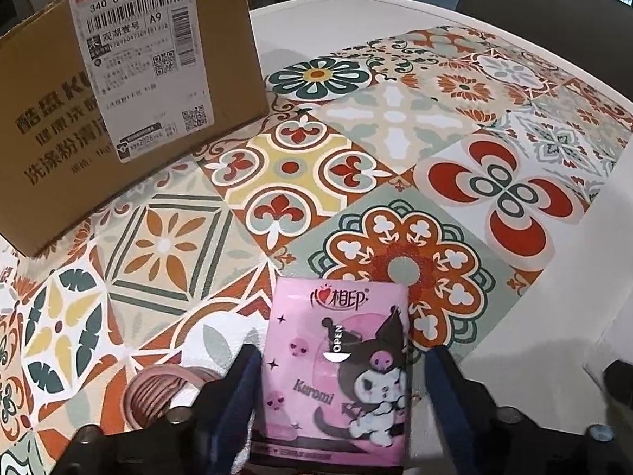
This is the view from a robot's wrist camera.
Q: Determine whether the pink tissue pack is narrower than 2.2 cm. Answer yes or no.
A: no
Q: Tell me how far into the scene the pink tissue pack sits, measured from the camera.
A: 10.2 cm
